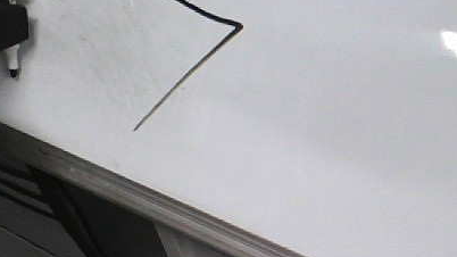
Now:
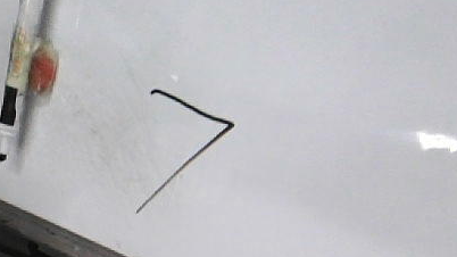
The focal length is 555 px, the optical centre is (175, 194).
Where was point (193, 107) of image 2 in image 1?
[195, 6]
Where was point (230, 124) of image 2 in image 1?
[237, 26]
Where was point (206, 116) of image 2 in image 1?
[210, 17]
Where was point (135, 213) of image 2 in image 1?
[133, 130]
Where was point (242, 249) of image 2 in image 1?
[252, 170]
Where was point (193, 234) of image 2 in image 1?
[198, 154]
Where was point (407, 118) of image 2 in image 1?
[449, 13]
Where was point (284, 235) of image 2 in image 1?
[299, 154]
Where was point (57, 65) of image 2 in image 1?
out of view
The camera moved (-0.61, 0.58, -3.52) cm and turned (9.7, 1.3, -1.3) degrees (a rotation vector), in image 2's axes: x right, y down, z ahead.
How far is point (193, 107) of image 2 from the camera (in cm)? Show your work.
Same point in image 1: (195, 6)
Lens distortion: small
Corrected for the turn = (195, 6) rotated by (-9.7, -1.3, 1.3) degrees = (185, 106)
Disparity in x = 185 - 193 = -8 px, too small to triangulate
Estimated depth ~ 35.4 cm
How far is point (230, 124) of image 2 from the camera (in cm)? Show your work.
Same point in image 1: (237, 26)
Lens distortion: small
Corrected for the turn = (237, 26) rotated by (-9.7, -1.3, 1.3) degrees = (225, 126)
Disparity in x = 225 - 230 = -5 px, too small to triangulate
Estimated depth ~ 34.3 cm
